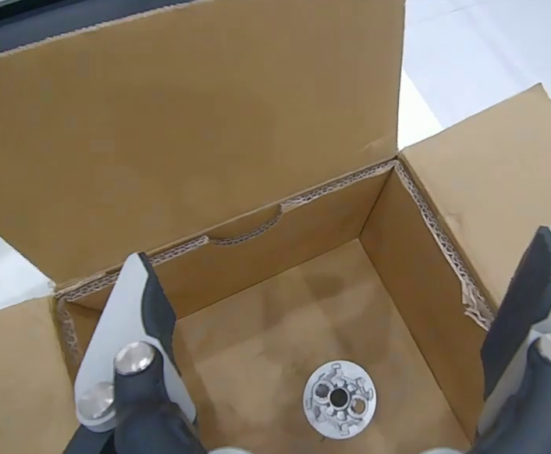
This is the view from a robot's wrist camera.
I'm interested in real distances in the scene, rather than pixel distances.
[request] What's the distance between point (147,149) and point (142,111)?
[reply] Approximately 2.0 cm.
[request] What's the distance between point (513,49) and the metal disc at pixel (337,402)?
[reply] Approximately 158.0 cm.
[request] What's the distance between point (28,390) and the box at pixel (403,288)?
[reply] Approximately 26.3 cm.
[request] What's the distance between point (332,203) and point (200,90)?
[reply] Approximately 12.9 cm.
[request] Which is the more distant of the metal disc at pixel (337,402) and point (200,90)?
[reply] The metal disc at pixel (337,402).
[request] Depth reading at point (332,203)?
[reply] Approximately 27.7 cm.
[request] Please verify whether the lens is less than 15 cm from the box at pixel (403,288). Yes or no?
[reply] No.
